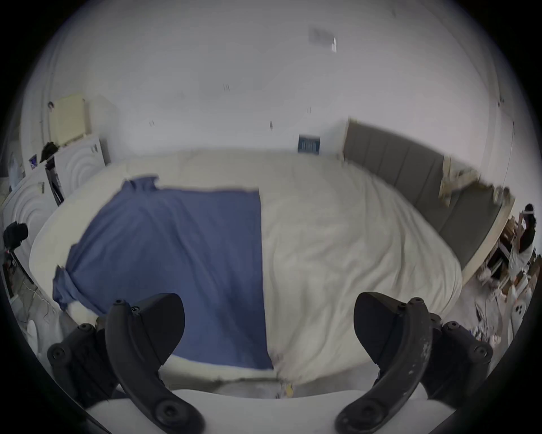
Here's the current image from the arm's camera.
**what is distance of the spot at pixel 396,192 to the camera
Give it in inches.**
23.2 in

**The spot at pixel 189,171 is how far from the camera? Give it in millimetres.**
682 mm

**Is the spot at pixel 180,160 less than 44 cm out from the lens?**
No

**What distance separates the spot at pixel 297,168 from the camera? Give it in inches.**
31.7 in

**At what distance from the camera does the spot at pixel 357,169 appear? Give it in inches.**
34.4 in

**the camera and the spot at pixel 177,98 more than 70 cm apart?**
Yes

